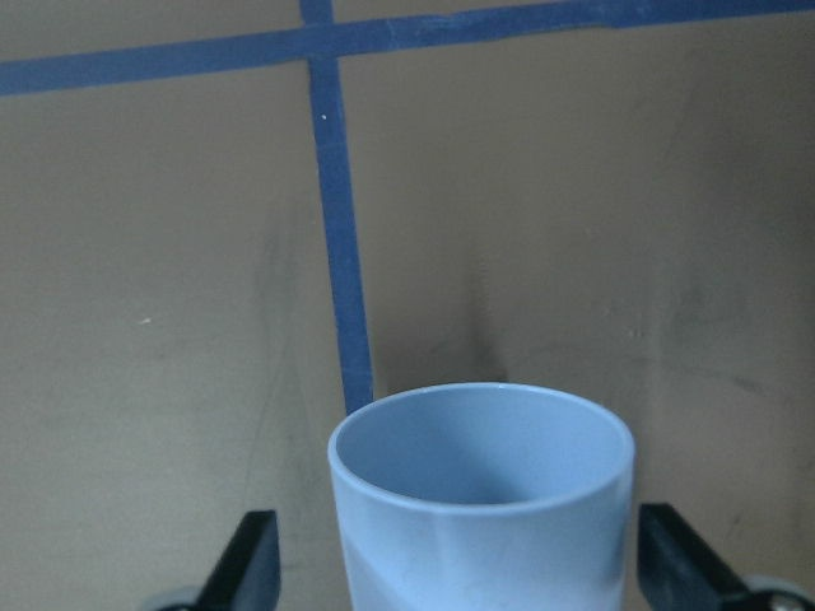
How much lateral travel brings the tool tip in line with the cup?
=> The left/right gap between the gripper fingers and the cup measures 0.010 m right.
How much further along its pointing direction must the tool tip go to reach the level of the cup?
=> The approach depth from the fingertips to the cup is about 0.023 m.
